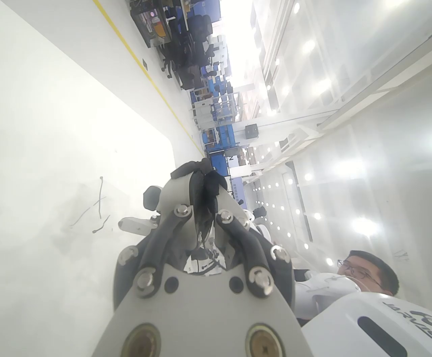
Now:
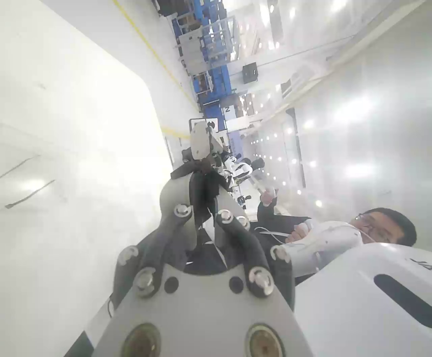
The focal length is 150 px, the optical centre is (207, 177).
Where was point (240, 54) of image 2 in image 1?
[243, 117]
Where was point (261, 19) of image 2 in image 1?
[260, 94]
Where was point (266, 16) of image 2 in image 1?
[264, 92]
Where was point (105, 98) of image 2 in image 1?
[143, 154]
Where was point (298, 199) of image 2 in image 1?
[306, 255]
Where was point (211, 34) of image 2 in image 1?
[220, 103]
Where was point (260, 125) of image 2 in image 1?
[261, 174]
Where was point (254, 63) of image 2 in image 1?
[255, 124]
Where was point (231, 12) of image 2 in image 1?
[236, 88]
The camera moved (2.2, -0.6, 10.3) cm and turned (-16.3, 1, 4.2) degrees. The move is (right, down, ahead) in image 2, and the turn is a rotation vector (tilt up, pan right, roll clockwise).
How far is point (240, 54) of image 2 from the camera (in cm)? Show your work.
Same point in image 1: (243, 117)
Lens distortion: small
With the camera's turn undone = (243, 117) rotated by (16.3, -1, -4.2) degrees = (239, 57)
Shift in y = 57 − 54 = 3 px, too small to triangulate
Depth by eye ≈ 497.4 cm
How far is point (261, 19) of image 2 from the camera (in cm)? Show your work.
Same point in image 1: (260, 94)
Lens distortion: small
With the camera's turn undone = (260, 94) rotated by (16.3, -1, -4.2) degrees = (260, 22)
Shift in y = 22 − 19 = 3 px, too small to triangulate
Depth by eye ≈ 455.5 cm
